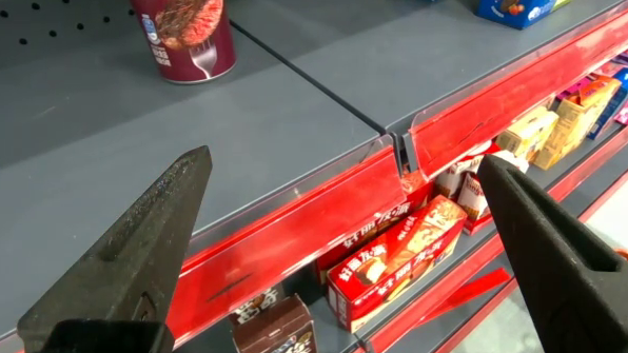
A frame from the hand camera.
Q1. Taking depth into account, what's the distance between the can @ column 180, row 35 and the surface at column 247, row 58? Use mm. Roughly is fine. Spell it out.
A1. fifty-eight millimetres

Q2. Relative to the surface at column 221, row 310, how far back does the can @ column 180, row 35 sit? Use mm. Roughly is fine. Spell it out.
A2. sixty-six millimetres

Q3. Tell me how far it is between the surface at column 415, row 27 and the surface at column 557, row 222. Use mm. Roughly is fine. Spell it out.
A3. two hundred eighty-four millimetres

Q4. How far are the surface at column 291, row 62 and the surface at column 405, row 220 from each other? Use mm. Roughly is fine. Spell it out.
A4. three hundred fifty millimetres

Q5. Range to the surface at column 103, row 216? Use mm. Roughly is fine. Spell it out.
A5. one hundred ninety millimetres

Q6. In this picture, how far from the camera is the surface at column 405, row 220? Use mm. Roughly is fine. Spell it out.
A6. five hundred forty-eight millimetres

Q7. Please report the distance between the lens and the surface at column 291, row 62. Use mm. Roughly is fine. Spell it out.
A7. two hundred eighty-five millimetres

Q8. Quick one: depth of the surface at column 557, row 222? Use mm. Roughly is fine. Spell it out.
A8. ninety millimetres

